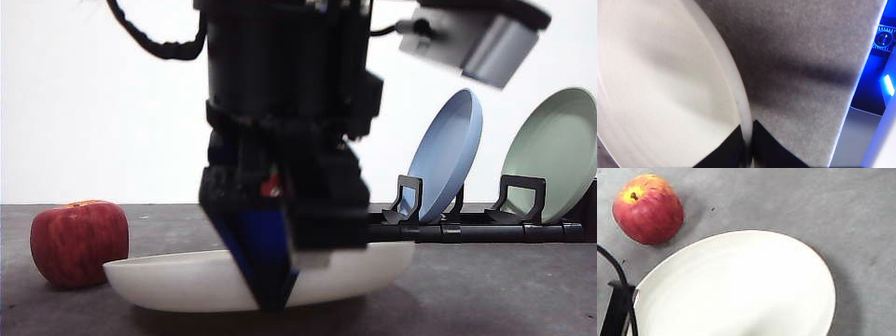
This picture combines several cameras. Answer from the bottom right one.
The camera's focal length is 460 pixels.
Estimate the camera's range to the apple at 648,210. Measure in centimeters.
Roughly 48.5 centimeters from the viewpoint.

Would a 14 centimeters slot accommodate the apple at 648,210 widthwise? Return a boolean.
True

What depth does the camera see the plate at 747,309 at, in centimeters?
Approximately 44.0 centimeters.

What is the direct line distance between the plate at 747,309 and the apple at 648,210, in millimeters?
My estimate is 150 millimeters.

